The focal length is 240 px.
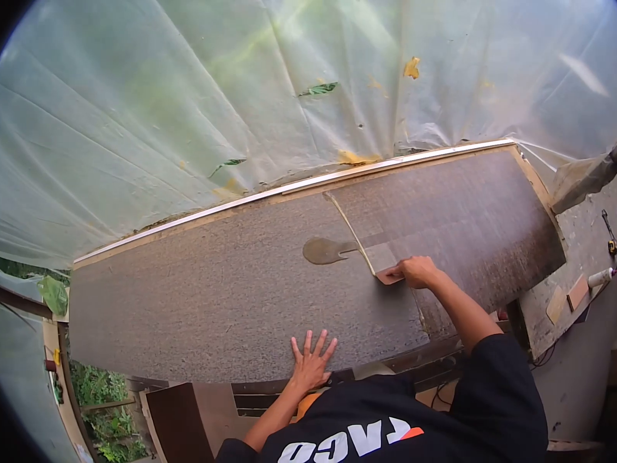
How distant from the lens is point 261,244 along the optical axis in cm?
73.2

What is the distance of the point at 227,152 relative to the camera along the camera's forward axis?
1.927 feet

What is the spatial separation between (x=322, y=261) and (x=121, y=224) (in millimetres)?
865

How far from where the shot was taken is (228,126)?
480 mm

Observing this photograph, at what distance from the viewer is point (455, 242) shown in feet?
2.039

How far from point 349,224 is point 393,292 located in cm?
24.1

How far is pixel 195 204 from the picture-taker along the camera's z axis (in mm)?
789

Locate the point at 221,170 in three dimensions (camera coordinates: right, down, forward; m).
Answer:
(-0.262, -0.180, 0.661)

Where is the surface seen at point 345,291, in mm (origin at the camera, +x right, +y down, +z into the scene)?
(99, 165, 636)

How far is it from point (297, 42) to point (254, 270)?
60.7 cm

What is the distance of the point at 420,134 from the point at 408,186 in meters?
0.202

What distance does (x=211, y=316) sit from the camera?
0.664 meters

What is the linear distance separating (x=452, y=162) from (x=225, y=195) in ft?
2.714

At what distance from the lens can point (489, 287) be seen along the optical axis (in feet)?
1.782

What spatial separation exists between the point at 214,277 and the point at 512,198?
1.084 metres

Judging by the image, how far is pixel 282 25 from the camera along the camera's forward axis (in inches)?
10.67

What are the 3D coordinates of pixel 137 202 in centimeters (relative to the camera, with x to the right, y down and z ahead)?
(-62.8, -9.6, 69.8)

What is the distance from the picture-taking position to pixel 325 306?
24.70 inches

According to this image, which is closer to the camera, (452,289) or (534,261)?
(452,289)

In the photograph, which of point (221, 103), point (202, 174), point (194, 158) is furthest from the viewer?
point (202, 174)

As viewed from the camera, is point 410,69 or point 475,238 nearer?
point 410,69

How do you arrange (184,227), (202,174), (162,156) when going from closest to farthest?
1. (162,156)
2. (202,174)
3. (184,227)

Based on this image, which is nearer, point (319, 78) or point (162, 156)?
point (319, 78)
